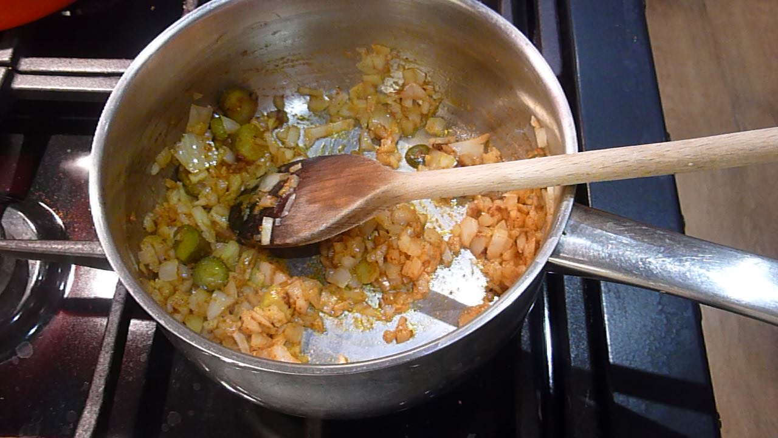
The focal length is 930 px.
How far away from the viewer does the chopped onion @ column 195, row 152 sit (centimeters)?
Around 37.3 centimeters.
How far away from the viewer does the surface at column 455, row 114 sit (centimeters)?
Around 39.2 centimeters.
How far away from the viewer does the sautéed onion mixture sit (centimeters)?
Around 36.1 centimeters.
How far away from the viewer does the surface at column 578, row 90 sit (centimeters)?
Around 34.5 centimeters.
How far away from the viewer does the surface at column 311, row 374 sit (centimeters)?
Around 27.3 centimeters.
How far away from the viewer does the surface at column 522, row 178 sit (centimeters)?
Around 29.9 centimeters.
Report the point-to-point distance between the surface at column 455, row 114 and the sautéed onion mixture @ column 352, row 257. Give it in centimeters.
Around 7.9 centimeters.
